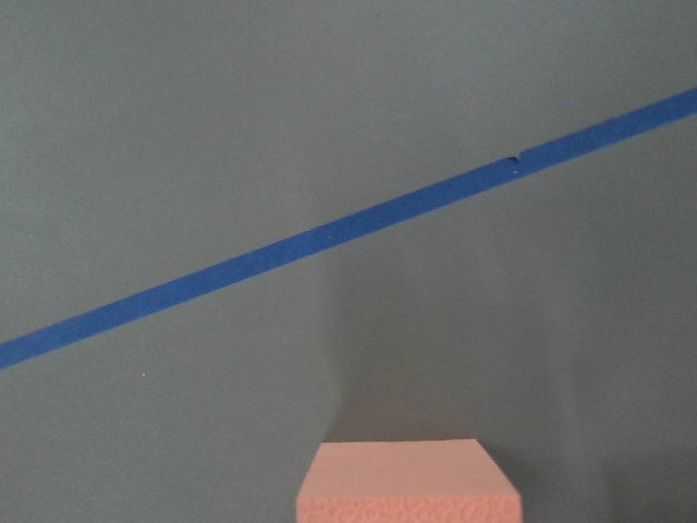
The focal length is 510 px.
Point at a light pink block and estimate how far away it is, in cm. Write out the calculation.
Location: (376, 482)
Edge pixels: (304, 481), (508, 481)
Span in pixels = 508 - 304 = 204 px
Physical span ≈ 5.9 cm
Depth = focal length · physical span / span in pixels = 510 · 5.9 / 204 = 14.8 cm
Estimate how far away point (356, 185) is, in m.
0.21
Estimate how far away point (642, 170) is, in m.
0.20
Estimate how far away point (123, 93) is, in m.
0.22
